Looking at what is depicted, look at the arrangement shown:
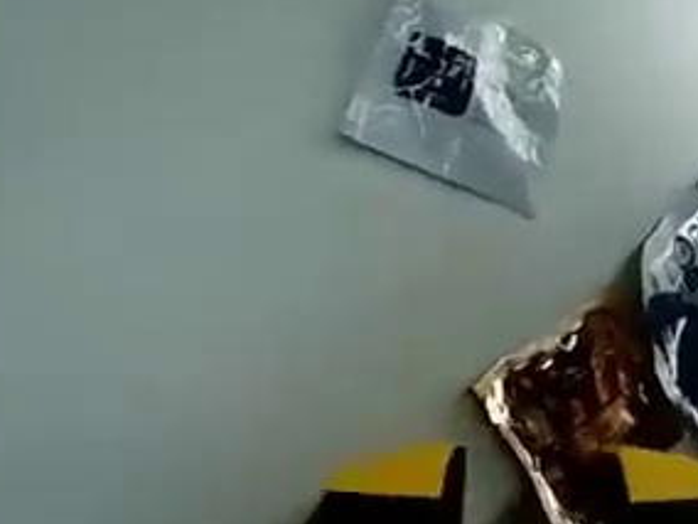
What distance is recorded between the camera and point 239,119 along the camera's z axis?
0.128 metres

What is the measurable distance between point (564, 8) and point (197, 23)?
0.129 m

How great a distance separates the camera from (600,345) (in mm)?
141

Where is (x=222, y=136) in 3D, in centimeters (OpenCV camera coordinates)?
(-3.3, -3.0, 12.6)

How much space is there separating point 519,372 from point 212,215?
0.295 ft

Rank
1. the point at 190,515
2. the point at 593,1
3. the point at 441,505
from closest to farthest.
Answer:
the point at 441,505 < the point at 190,515 < the point at 593,1

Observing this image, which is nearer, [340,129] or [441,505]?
[441,505]

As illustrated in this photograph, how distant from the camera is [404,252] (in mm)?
133

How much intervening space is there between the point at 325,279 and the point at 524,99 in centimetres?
8.4

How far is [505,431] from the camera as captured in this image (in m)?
0.129

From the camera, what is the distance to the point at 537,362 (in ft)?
0.447

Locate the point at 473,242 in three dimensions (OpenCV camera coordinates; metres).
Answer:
(0.034, -0.005, 0.138)

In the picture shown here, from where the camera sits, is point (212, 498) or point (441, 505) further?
point (212, 498)

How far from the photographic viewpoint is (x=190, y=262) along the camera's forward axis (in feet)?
0.393

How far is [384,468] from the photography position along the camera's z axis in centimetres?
10.2

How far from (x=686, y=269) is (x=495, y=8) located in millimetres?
114

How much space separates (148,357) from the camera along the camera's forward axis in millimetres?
114

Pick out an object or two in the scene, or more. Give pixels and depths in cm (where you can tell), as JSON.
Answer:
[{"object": "clear plastic sachet", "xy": [450, 94]}, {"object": "gold foil sachet", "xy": [576, 404], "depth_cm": 13.6}]
